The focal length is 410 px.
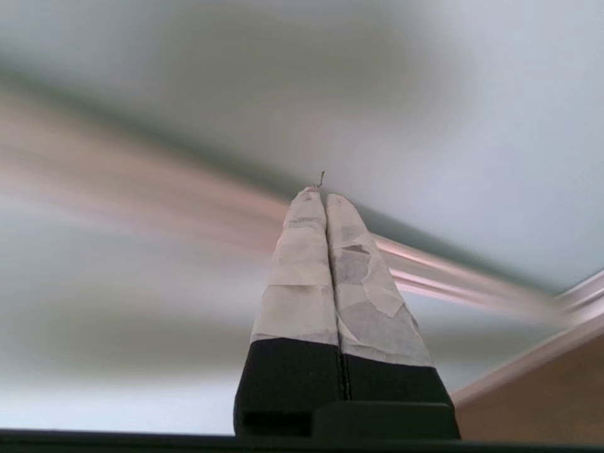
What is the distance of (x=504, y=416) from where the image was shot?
2.217 ft

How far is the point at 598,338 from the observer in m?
0.624

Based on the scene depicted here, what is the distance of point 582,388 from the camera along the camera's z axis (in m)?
0.620

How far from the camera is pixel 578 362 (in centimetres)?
63.2

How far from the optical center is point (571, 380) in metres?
0.632
